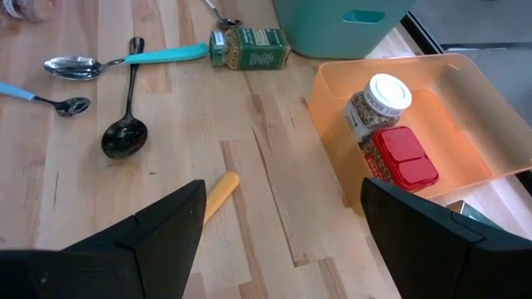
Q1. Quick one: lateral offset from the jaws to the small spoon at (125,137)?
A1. Left: 15.3 centimeters.

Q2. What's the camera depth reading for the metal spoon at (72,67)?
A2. Approx. 31.8 centimeters.

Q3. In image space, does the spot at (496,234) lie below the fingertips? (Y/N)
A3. Y.

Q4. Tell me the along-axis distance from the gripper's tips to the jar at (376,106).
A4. Approx. 16.0 centimeters.

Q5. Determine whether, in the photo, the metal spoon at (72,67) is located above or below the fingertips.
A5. Above.

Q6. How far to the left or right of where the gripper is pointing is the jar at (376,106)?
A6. Right: 9.5 centimeters.

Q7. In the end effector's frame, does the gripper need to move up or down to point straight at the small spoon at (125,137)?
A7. Down.

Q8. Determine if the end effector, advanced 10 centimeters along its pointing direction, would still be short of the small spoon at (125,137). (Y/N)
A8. Y.

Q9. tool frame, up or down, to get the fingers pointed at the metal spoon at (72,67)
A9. Up.

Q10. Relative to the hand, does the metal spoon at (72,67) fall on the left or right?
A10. Left.

